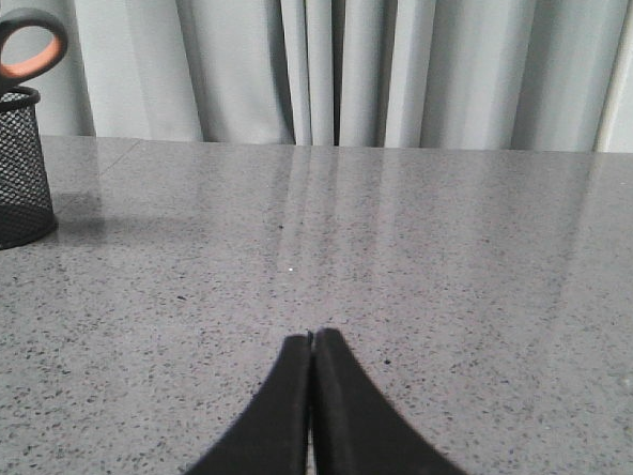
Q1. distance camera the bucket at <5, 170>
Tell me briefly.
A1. It's about 346 mm away.

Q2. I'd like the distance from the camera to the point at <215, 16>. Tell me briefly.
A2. 615 mm.

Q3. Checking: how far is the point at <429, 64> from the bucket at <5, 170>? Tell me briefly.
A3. 478 mm

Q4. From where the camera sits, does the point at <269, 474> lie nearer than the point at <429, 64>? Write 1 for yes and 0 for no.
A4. 1

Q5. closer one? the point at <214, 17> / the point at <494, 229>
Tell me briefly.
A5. The point at <494, 229> is in front.

